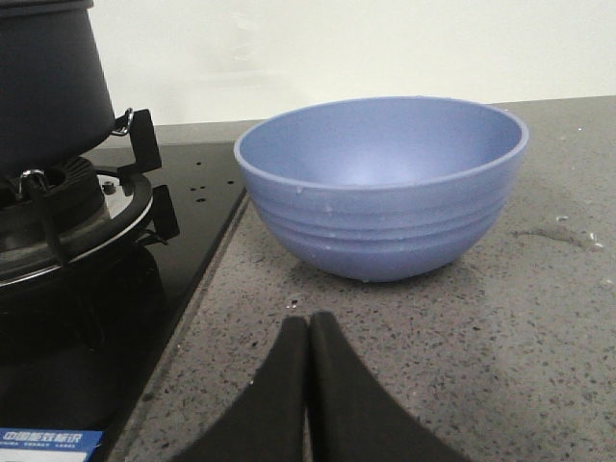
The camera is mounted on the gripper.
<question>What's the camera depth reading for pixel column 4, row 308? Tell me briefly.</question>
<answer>Roughly 10.2 inches.</answer>
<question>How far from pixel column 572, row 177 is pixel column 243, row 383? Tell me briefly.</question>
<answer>11.3 inches</answer>
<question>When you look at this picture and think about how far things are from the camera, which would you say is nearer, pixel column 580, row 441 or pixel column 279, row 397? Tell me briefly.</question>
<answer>Pixel column 279, row 397, by the look of it.</answer>
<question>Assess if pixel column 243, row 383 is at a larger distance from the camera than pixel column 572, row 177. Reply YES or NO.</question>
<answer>NO.</answer>
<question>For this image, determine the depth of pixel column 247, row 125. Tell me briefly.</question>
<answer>The depth is 22.0 inches.</answer>
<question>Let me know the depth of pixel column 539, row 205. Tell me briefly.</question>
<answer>It's roughly 12.5 inches from the lens.</answer>
